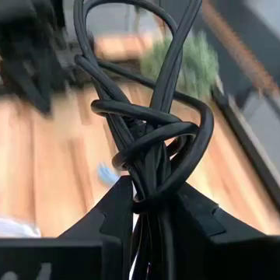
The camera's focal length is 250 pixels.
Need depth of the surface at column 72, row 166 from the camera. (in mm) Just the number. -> 445
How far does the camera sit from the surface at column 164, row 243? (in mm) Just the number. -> 89
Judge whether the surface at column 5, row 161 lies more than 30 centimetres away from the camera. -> Yes
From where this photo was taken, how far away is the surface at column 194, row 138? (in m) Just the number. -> 0.103
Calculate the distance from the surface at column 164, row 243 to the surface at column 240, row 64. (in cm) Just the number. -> 229.4
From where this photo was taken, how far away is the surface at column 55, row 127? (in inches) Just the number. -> 19.4
